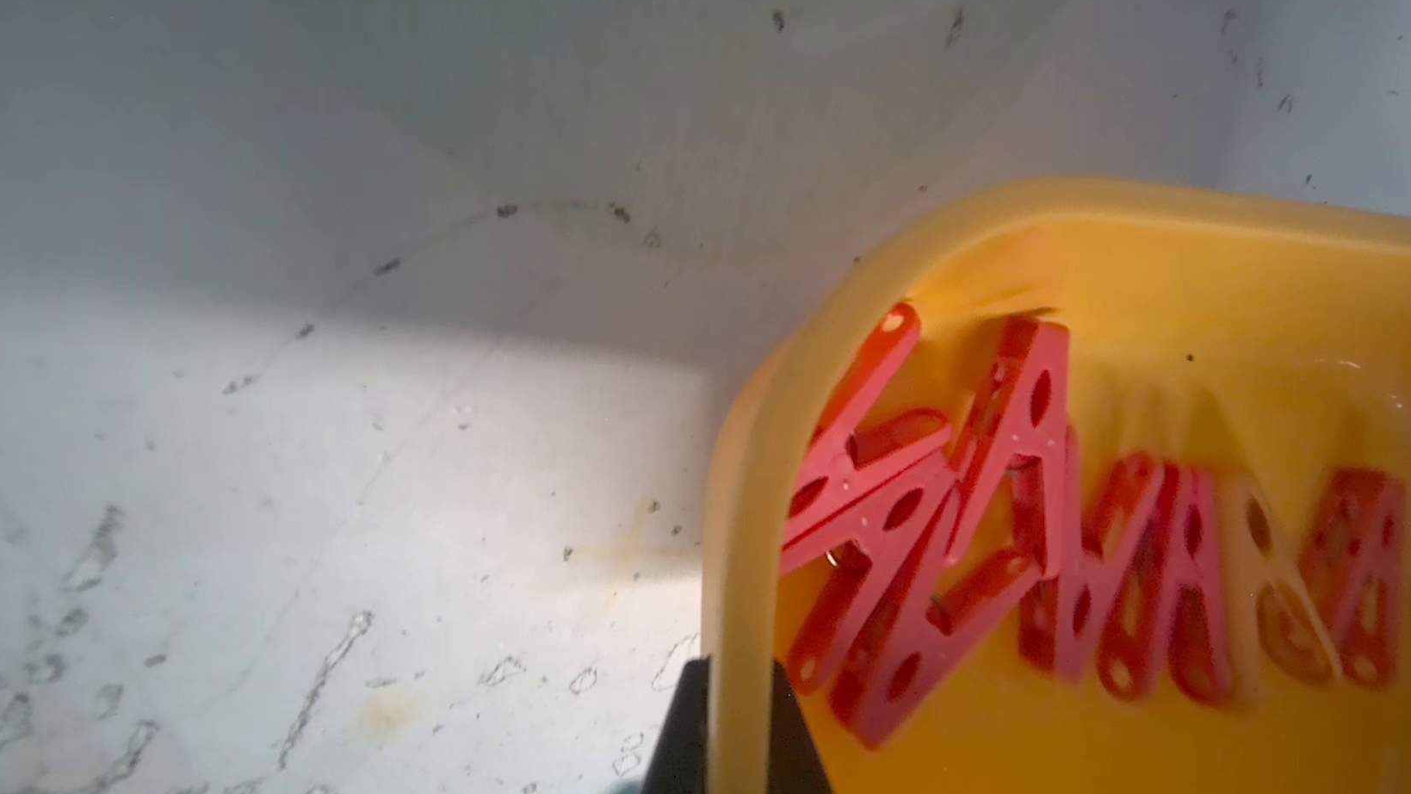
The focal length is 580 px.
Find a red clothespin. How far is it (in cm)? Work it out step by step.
Position in the image: (1354, 549)
Edges: (1346, 676), (1356, 468)
Apparent size = √((1356 − 1346)² + (676 − 468)²) = 208 px
Physical size ≈ 5.9 cm
Depth = focal length × physical size / apparent size = 580 × 5.9 / 208 = 16.5 cm
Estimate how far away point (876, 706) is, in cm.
13.3
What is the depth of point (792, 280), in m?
0.141
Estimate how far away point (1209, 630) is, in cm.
16.4
